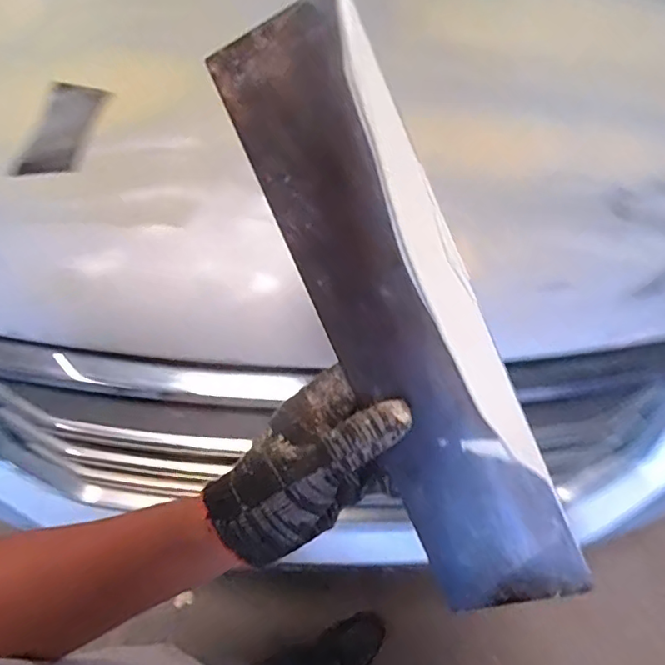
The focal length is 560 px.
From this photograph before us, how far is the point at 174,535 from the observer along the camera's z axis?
335mm

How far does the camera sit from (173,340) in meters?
0.607

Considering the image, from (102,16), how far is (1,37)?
0.115 metres

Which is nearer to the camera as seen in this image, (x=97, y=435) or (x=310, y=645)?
(x=97, y=435)

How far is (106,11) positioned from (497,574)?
0.723m

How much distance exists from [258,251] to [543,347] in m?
0.328

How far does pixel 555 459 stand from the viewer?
2.412ft

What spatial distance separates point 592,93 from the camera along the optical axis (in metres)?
0.650

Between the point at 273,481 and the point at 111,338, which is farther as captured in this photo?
the point at 111,338

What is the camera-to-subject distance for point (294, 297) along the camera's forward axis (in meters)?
0.600

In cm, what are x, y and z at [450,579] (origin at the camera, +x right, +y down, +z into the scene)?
(7.4, 15.5, 35.8)

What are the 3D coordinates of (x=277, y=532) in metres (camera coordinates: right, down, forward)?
(-0.031, 0.114, 0.324)

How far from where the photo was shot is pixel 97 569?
341 mm

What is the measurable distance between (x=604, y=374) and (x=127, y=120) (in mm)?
612

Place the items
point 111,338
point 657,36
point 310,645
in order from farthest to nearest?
point 310,645 > point 657,36 > point 111,338

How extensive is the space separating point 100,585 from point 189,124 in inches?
18.38

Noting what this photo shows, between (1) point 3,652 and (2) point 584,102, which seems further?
(2) point 584,102

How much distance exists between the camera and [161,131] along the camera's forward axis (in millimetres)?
617

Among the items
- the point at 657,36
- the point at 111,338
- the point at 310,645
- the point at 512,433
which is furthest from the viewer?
the point at 310,645

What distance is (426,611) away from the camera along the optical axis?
5.108 feet

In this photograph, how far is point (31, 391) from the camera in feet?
2.057

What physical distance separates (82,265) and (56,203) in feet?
0.229

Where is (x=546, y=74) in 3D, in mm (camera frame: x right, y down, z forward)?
(253, -306, 654)
